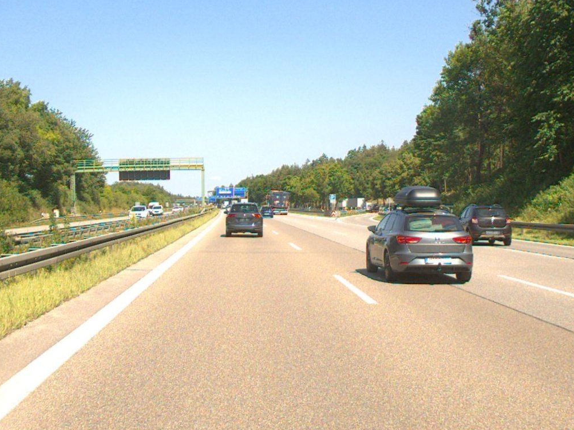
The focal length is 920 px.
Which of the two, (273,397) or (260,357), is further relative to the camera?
(260,357)

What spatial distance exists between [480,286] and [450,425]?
1114cm

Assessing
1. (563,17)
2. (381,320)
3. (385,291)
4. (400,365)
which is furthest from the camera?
(563,17)

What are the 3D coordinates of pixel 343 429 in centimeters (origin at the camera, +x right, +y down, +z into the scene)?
(38, 138, 624)

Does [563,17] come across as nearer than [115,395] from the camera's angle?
No

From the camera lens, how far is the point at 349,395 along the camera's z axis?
739 centimetres

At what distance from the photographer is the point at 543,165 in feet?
216

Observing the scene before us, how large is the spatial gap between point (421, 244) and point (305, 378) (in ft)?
30.6

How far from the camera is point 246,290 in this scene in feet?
53.7

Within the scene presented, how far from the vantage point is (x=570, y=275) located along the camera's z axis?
66.1ft

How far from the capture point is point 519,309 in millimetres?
13680

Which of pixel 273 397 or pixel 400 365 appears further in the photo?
pixel 400 365

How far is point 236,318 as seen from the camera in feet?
40.2

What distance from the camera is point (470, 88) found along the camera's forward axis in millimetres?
77759

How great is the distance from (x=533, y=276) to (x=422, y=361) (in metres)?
11.0

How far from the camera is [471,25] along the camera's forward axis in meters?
73.1

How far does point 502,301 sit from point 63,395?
913cm

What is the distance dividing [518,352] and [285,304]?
5.00 m

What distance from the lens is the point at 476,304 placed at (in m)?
14.2

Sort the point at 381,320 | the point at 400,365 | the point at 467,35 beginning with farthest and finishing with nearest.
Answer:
the point at 467,35
the point at 381,320
the point at 400,365

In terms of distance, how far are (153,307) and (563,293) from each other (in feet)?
23.8

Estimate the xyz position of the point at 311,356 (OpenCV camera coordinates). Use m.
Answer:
(0.24, 1.35, 9.26)

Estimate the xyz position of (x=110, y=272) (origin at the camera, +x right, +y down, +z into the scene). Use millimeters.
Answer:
(-3662, 1135, 19026)
